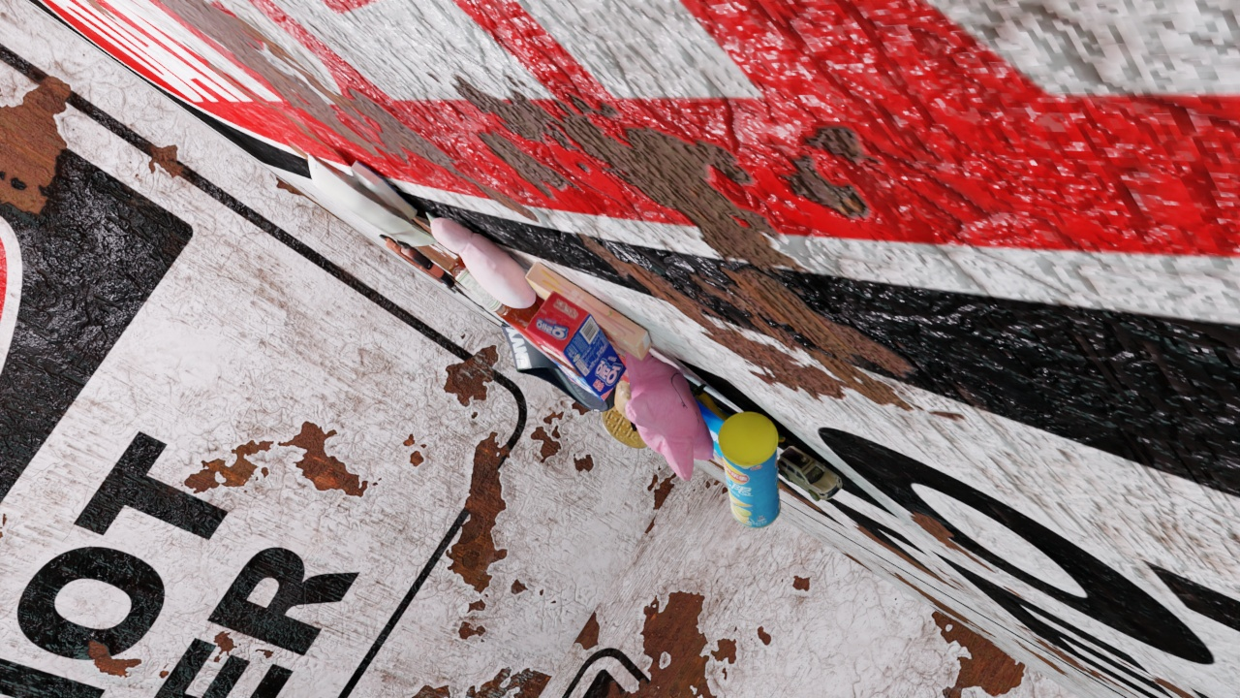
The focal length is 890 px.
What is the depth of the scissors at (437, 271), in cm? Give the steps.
Edge pixels: (380, 235), (499, 314)
Physical span across the line of sight ~ 20.1 cm
Span in the image = sqrt((499 - 380)**2 + (314 - 235)**2) = 143 px
Distance = focal length * physical span / span in the image = 890 * 20.1 / 143 = 125.1 cm
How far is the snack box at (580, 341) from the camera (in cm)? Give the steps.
Edge pixels: (539, 307), (618, 382)
Physical span across the line of sight ~ 12.7 cm
Span in the image = sqrt((618 - 539)**2 + (382 - 307)**2) = 109 px
Distance = focal length * physical span / span in the image = 890 * 12.7 / 109 = 103.7 cm
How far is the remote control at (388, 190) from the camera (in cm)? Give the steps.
Edge pixels: (352, 164), (415, 217)
Physical span across the line of sight ~ 11.2 cm
Span in the image = sqrt((415 - 352)**2 + (217 - 164)**2) = 82 px
Distance = focal length * physical span / span in the image = 890 * 11.2 / 82 = 121.6 cm
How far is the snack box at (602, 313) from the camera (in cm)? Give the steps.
Edge pixels: (528, 271), (650, 350)
Physical span across the line of sight ~ 17.1 cm
Span in the image = sqrt((650 - 528)**2 + (350 - 271)**2) = 145 px
Distance = focal length * physical span / span in the image = 890 * 17.1 / 145 = 105.0 cm
